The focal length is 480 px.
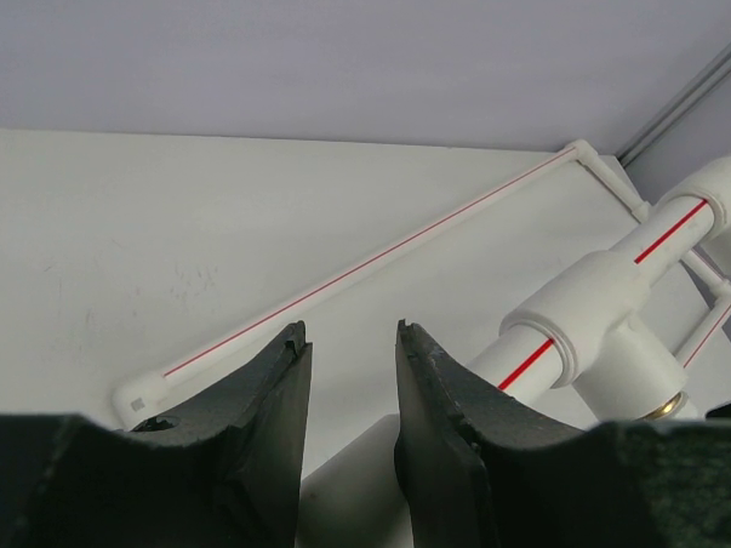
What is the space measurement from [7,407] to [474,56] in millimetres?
652

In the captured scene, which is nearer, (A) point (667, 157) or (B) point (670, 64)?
(B) point (670, 64)

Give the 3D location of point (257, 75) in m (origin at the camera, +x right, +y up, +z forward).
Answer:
(-0.134, 0.245, 0.587)

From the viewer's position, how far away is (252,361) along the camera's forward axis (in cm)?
10.8

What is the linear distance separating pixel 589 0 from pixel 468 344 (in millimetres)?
447

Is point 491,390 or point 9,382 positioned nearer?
point 491,390

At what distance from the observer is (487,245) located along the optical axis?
68.3cm

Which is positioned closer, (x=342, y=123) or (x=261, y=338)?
(x=261, y=338)

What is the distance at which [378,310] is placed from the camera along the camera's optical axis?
1.925 feet

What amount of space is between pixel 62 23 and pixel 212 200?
23.5 centimetres

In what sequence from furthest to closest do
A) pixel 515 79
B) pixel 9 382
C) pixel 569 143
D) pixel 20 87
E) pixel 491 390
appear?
pixel 569 143
pixel 515 79
pixel 20 87
pixel 9 382
pixel 491 390

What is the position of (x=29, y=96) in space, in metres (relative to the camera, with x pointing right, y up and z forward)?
(-0.391, 0.207, 0.545)

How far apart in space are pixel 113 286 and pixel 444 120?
501 millimetres

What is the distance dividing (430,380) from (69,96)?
0.63 meters

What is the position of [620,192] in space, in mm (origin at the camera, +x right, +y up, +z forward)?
(430, 138, 804)

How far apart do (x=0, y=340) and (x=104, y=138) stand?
27.6 cm

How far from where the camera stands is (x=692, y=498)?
0.099ft

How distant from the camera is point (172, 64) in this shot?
55.1 cm

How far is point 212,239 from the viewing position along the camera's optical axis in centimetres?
57.1

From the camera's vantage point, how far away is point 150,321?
506mm

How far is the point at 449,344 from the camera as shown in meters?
0.59

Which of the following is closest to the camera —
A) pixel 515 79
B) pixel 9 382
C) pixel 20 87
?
pixel 9 382

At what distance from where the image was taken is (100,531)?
1.47 inches
